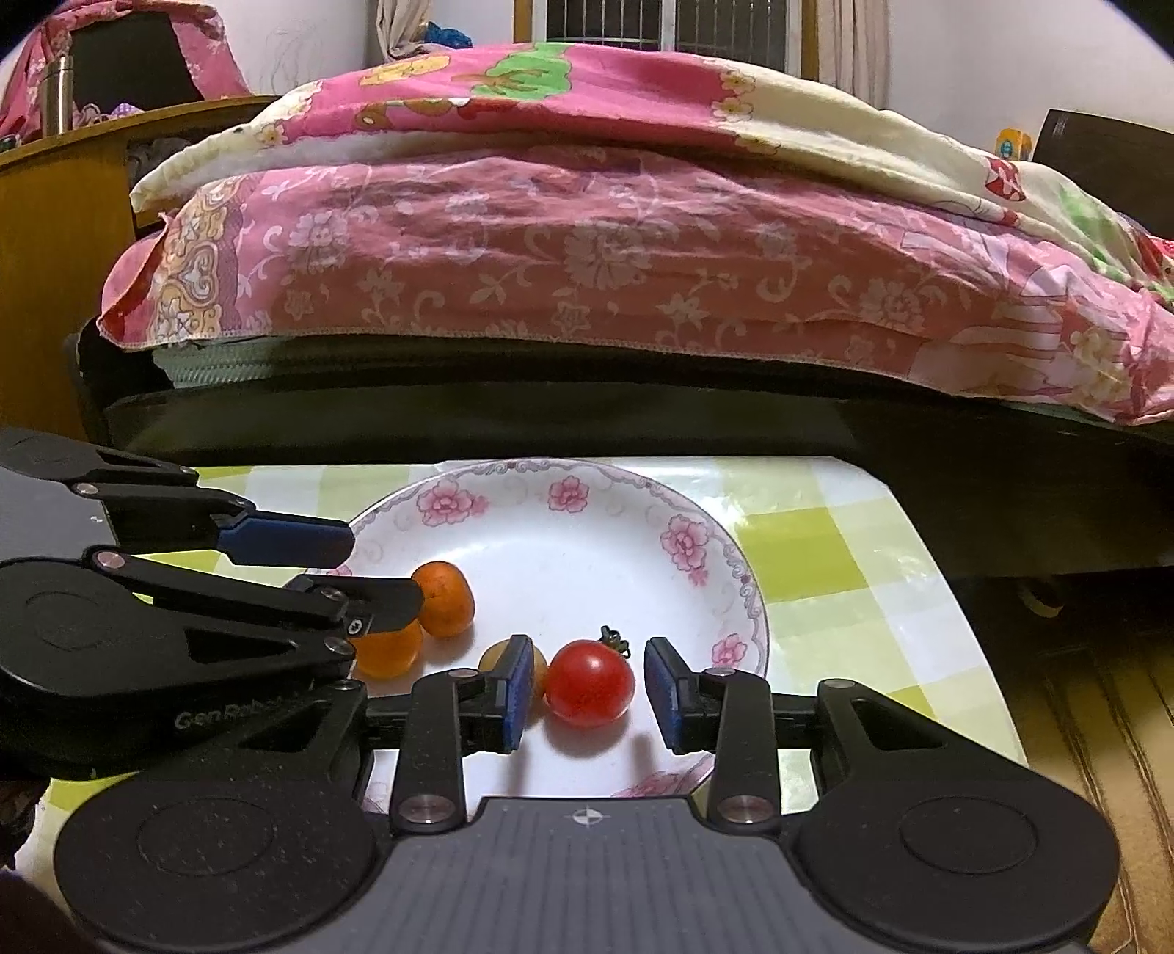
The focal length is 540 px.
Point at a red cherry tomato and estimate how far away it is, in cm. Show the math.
Pixel: (588, 677)
Opposite edges: (547, 702), (628, 664)
Span in the image = √((628 − 547)² + (702 − 664)²) = 89 px
Physical span ≈ 3.0 cm
Depth = focal length × physical span ÷ span in the image = 540 × 3.0 ÷ 89 = 18.2 cm
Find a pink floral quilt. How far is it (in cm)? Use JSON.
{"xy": [625, 246], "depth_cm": 24.9}
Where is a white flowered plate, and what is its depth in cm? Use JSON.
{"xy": [564, 548], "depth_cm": 24.5}
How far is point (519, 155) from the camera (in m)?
0.25
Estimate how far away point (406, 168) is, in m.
0.25
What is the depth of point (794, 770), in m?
0.16
